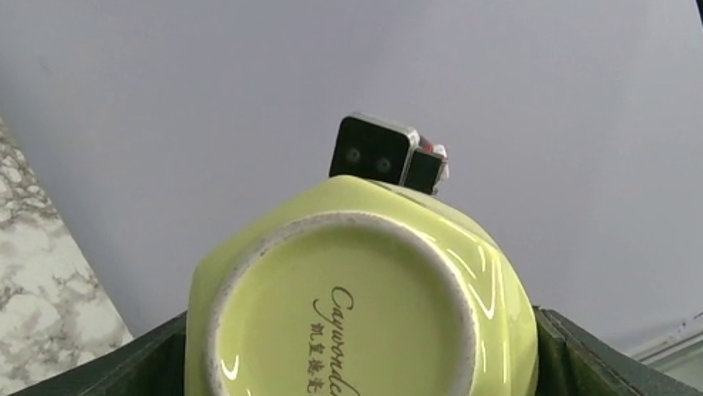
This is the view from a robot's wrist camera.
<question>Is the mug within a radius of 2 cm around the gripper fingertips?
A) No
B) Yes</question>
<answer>A</answer>
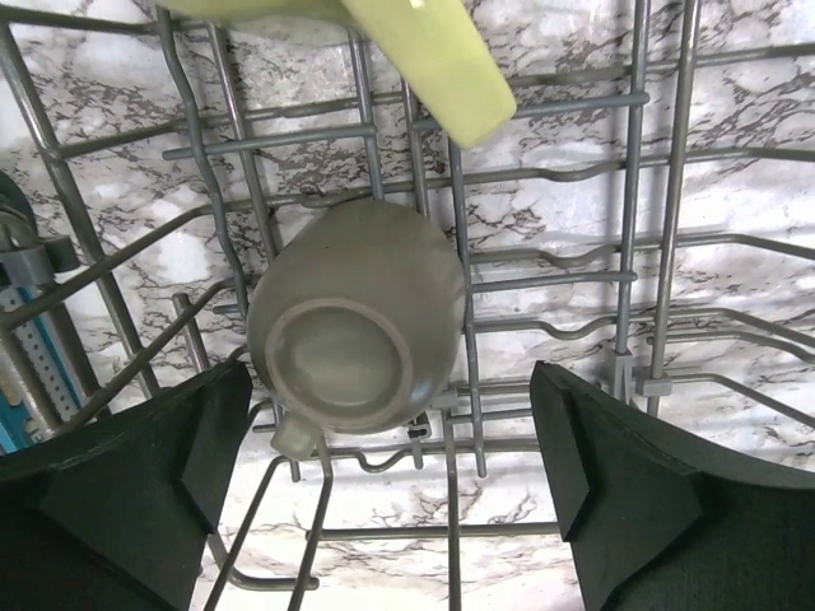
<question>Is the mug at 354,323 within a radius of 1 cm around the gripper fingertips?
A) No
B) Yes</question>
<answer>A</answer>
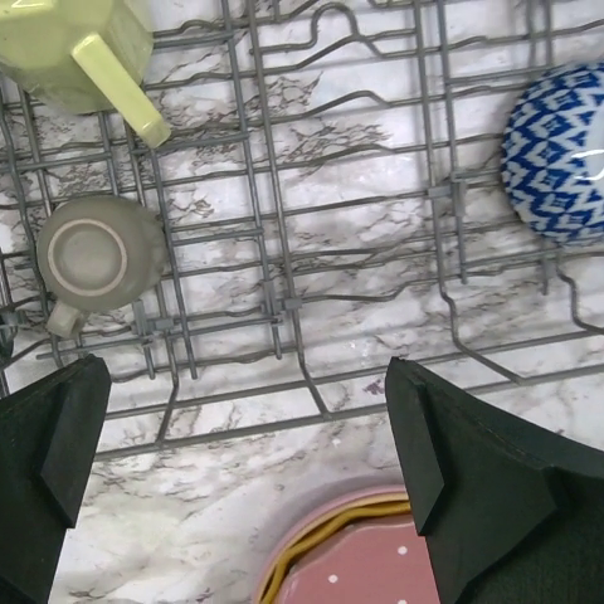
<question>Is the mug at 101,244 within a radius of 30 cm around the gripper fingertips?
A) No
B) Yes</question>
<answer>B</answer>
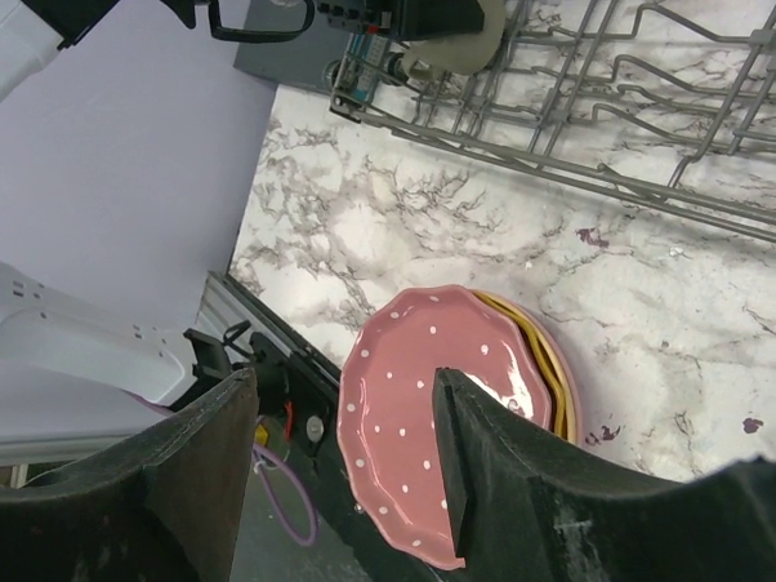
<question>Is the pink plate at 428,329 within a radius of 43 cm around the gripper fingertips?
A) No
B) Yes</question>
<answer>B</answer>
